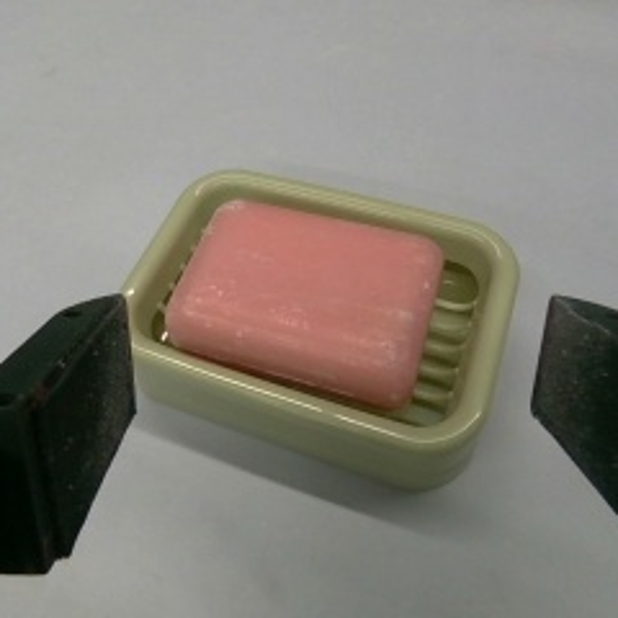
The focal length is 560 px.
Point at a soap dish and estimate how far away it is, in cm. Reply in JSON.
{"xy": [408, 444], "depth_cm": 15.2}
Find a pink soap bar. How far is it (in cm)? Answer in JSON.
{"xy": [305, 297], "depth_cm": 16.3}
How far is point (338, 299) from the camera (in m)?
0.162
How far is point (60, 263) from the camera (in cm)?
23.7
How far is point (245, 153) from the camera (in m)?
0.261
